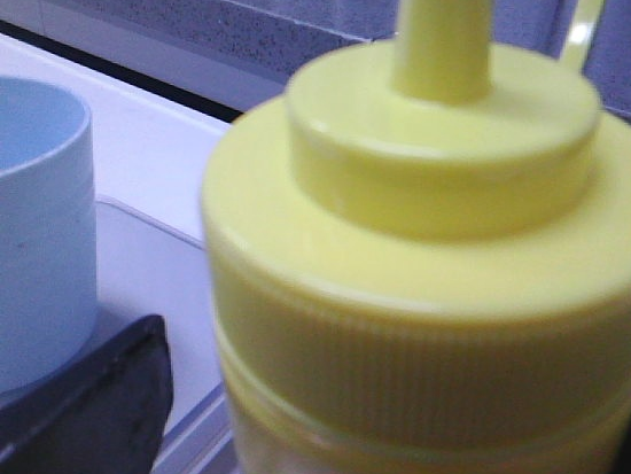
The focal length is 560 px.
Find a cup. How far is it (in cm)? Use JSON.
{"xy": [47, 179], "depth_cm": 15.4}
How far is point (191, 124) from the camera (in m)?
0.44
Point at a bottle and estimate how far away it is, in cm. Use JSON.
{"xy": [444, 240], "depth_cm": 6.3}
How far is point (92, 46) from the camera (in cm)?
50.4
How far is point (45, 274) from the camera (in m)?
0.17
